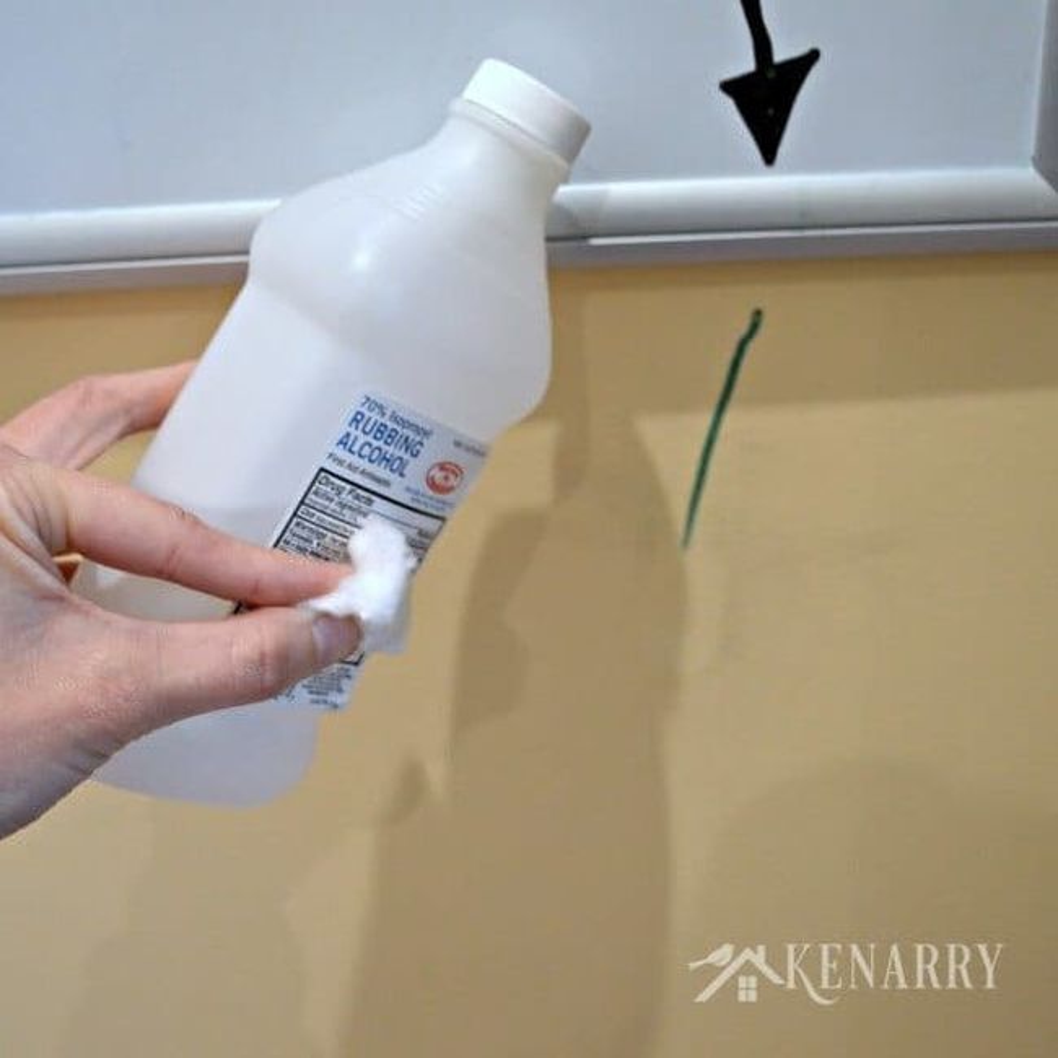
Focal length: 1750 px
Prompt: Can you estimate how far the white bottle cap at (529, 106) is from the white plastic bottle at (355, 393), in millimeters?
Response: I get 76 millimeters.

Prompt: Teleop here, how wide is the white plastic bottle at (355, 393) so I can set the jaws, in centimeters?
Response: Around 6.7 centimeters, I'd say.

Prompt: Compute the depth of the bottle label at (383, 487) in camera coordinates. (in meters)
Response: It's roughly 0.402 meters from the lens.

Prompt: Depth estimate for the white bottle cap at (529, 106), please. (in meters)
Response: The camera is 0.396 meters from the white bottle cap at (529, 106).

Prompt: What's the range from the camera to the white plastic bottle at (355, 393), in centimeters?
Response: Depth: 39.7 centimeters.

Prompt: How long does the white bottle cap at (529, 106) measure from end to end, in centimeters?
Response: My estimate is 2.9 centimeters.

